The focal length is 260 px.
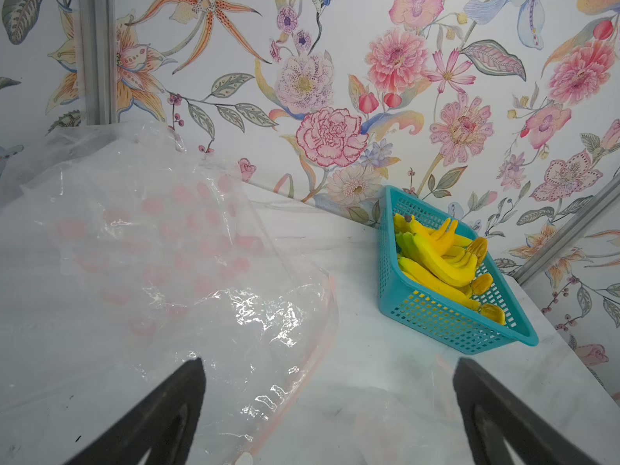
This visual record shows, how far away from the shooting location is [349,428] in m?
0.299

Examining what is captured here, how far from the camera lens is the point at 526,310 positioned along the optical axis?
0.658 meters

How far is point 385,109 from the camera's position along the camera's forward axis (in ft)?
1.799

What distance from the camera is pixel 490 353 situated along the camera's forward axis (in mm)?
482

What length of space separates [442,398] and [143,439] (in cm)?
41.9

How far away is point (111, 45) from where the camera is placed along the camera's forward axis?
0.485 metres

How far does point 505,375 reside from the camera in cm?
45.2

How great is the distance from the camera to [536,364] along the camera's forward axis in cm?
50.8

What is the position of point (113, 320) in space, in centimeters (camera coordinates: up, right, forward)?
(-8.7, -20.7, 30.0)

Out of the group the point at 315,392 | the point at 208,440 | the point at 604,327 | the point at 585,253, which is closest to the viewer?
the point at 208,440

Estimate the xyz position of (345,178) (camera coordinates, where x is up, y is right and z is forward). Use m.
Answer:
(0.124, 0.089, 0.636)

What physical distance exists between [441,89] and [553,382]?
1.958 feet

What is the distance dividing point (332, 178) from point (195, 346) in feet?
1.466

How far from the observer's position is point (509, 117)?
0.560m

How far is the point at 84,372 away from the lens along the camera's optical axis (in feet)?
0.851

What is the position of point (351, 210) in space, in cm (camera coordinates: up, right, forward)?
(5.5, 11.2, 68.7)

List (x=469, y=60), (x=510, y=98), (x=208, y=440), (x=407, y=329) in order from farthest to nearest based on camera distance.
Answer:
(x=510, y=98) > (x=469, y=60) > (x=407, y=329) > (x=208, y=440)

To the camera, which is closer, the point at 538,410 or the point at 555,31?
the point at 538,410

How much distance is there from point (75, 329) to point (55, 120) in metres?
0.376

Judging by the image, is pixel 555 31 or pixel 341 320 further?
pixel 555 31

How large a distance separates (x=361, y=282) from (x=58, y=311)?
1.338ft

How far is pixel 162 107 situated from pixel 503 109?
0.730 m

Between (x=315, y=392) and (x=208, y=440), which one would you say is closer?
(x=208, y=440)
